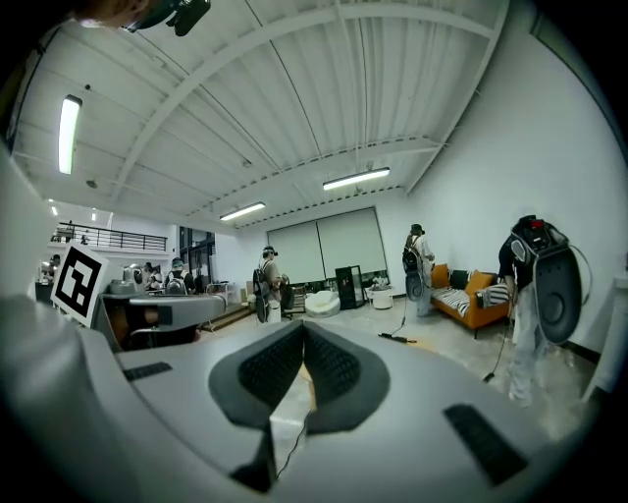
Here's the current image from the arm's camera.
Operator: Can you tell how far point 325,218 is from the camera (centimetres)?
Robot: 432.8 cm.
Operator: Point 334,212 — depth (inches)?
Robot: 160.3 in.
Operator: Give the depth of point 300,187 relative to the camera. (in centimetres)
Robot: 303.4 cm.
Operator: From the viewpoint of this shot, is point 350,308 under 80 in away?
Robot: No.
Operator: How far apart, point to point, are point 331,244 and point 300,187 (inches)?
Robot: 73.7 in.
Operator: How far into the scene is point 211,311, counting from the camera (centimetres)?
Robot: 14.6 cm.
